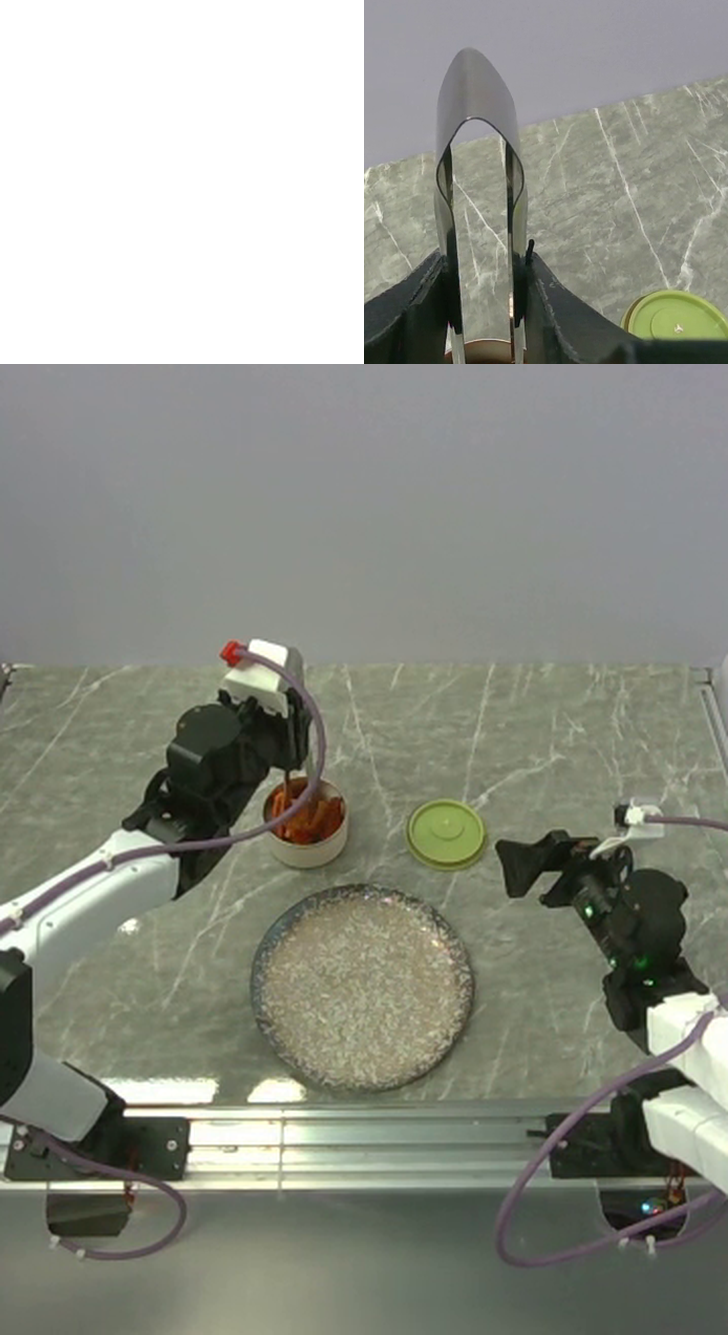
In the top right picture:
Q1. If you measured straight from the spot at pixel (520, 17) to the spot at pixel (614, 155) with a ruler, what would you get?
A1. 21.1 cm.

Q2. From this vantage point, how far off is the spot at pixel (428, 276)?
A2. 11.0 cm.

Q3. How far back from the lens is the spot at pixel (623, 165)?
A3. 54.9 cm.

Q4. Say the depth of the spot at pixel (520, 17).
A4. 46.0 cm.

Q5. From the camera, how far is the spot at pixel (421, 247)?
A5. 43.4 cm.

